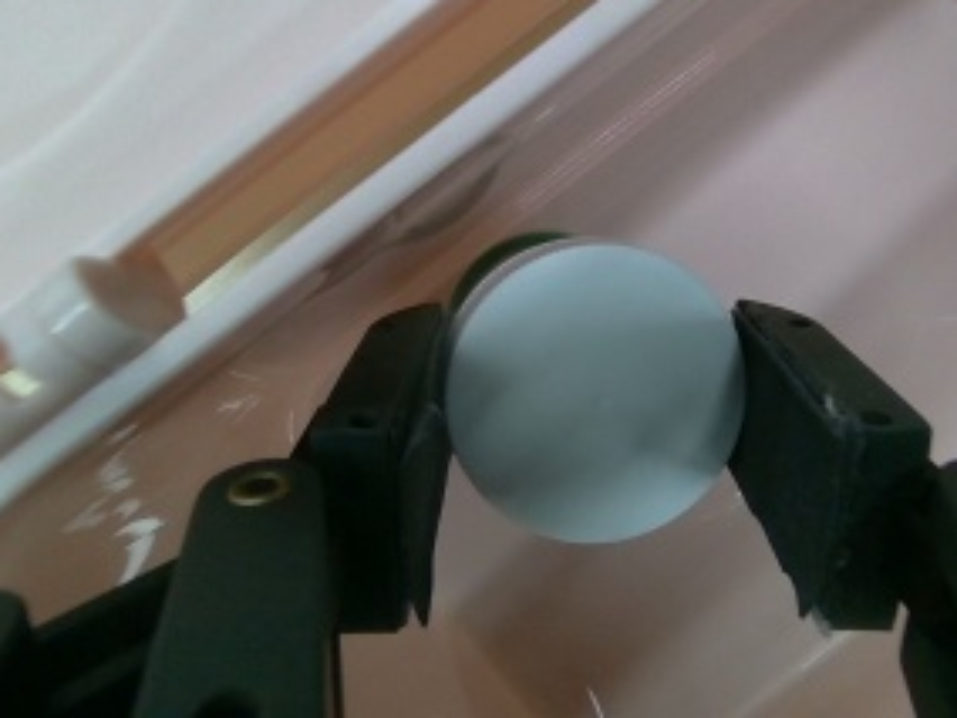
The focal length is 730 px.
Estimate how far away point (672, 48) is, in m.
0.183
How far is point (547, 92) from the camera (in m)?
0.062
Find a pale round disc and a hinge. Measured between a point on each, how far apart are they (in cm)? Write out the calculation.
Pale round disc: at (598, 392), depth ≈ 9.3 cm
Hinge: at (21, 365), depth ≈ 5.6 cm
Offset in the image plane ≈ 4.9 cm
Depth offset = 9.3 - 5.6 = 3.7 cm
Total distance = sqrt(offset in the image plane^2 + depth offset^2) = sqrt(4.9^2 + 3.7^2) = 6.1 cm
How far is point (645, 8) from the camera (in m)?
0.061
